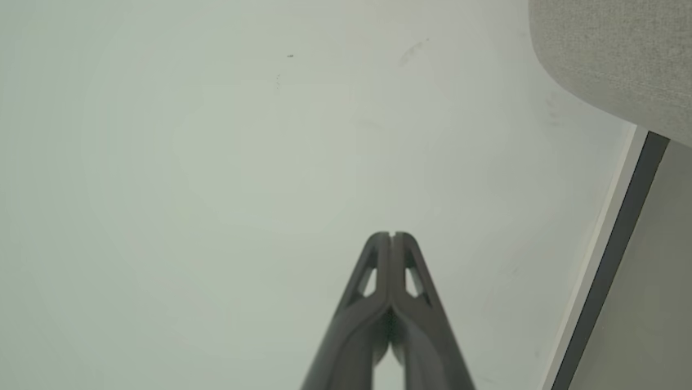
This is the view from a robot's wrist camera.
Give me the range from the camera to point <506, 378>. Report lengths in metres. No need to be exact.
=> 0.78 metres
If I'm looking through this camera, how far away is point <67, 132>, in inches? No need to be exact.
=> 25 inches
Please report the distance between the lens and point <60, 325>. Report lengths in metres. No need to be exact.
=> 0.77 metres
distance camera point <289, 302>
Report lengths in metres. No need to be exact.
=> 0.73 metres
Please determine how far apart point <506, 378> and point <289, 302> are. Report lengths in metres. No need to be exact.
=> 0.49 metres
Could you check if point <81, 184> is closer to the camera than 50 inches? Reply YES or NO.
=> YES
